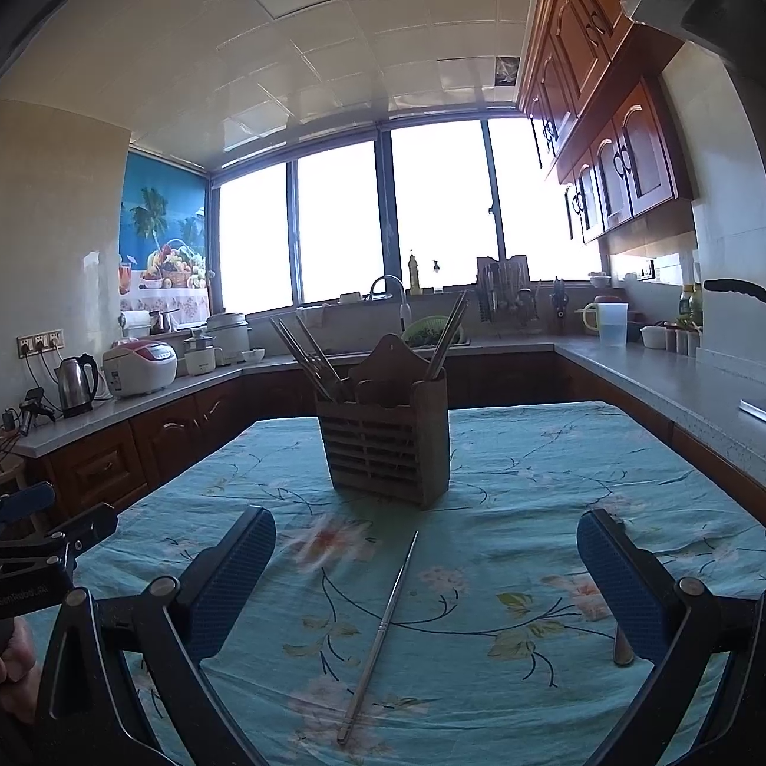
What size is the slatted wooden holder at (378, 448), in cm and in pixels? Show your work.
Physical span ≈ 18.8 cm
Opposite edges: (379, 342), (386, 495)
Span in pixels = √((386 - 379)² + (495 - 342)²) = 153 px
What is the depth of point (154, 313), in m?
1.580
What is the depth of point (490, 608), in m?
0.234
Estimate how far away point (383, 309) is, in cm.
198.3
